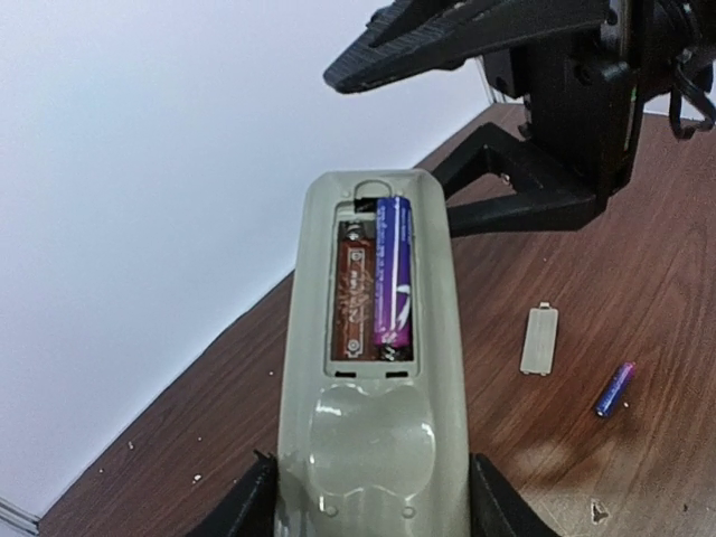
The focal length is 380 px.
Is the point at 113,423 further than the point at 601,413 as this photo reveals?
Yes

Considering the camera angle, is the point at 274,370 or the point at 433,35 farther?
the point at 274,370

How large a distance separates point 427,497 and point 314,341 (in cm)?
4.9

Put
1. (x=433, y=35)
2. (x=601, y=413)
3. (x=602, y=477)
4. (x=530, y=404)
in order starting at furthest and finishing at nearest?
(x=530, y=404) > (x=601, y=413) > (x=602, y=477) > (x=433, y=35)

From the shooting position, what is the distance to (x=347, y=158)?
1.782 ft

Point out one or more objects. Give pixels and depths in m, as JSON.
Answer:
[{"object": "seated battery", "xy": [394, 274], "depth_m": 0.105}]

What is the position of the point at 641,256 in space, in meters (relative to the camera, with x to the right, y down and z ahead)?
(0.246, -0.020, 0.276)

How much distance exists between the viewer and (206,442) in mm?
350

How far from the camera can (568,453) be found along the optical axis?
7.99 inches

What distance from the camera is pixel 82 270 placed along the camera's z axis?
37.2 cm

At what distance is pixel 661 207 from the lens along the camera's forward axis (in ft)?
0.978

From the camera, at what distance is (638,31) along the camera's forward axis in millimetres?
78

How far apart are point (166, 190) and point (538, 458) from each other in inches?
18.55

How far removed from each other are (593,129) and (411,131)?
528mm

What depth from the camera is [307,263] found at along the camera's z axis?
0.370 feet

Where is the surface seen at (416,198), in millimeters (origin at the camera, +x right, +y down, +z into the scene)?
(16, -27, 123)

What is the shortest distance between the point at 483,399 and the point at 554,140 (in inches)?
7.71

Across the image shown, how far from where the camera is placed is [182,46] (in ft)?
1.188
